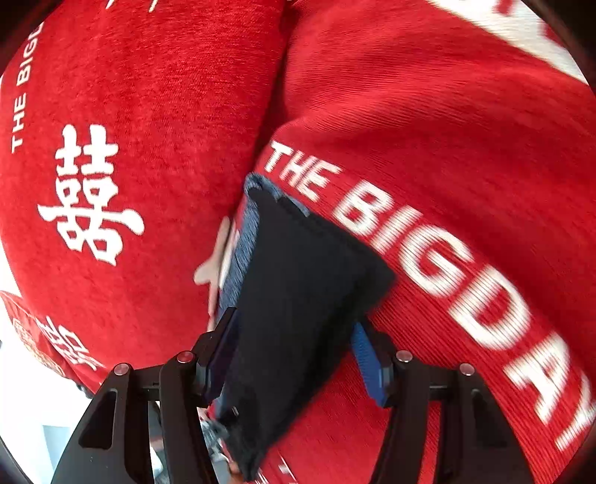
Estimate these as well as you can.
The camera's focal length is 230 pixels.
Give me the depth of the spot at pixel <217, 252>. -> 297 mm.
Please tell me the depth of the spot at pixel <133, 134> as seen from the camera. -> 167 mm.
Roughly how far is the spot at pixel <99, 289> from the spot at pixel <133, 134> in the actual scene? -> 244 mm.
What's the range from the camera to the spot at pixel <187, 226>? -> 252 mm.
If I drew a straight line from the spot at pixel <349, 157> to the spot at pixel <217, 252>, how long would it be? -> 227 mm.
